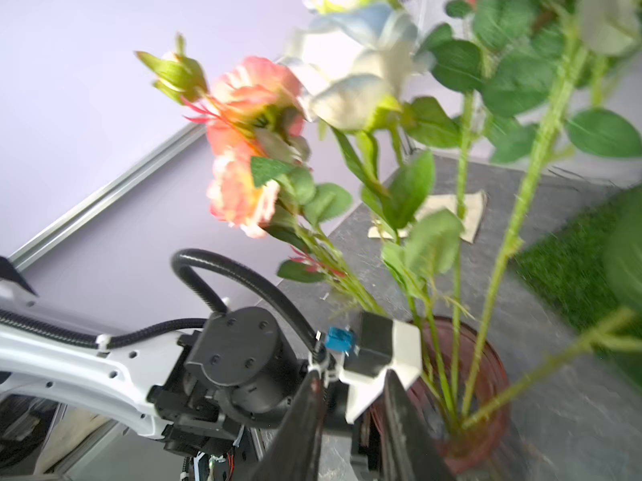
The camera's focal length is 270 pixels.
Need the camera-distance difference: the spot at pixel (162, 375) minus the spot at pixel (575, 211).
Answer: Approx. -158 millimeters
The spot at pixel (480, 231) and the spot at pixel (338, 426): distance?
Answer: Approx. 427 millimeters
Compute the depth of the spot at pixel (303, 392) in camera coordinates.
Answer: Approx. 87 millimeters
